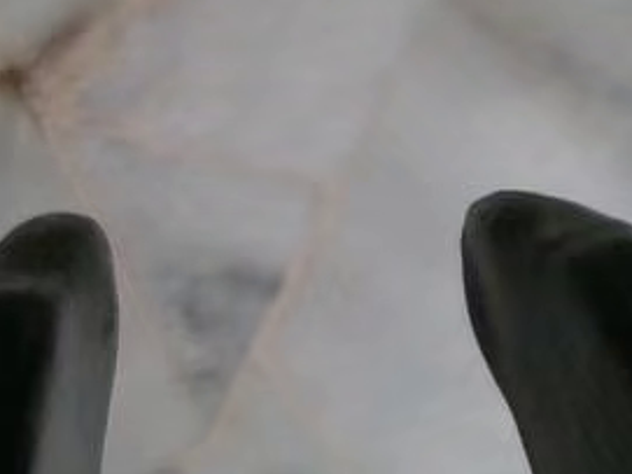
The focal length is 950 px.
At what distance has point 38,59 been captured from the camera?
28.76 inches

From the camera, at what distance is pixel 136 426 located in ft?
2.19

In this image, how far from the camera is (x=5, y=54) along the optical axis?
73.3 cm

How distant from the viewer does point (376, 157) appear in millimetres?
717

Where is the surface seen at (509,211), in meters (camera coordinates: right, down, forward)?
(0.020, -0.003, 0.104)

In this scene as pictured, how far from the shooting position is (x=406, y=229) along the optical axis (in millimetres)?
706

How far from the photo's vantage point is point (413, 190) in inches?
28.04

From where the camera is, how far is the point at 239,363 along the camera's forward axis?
2.233 feet

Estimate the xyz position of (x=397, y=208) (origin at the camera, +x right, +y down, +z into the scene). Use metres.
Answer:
(0.059, -0.021, 0.709)

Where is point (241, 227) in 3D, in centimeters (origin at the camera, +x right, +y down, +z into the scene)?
(-5.6, -0.7, 70.1)

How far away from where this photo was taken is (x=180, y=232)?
699mm

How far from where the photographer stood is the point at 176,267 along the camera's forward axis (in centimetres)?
69.4
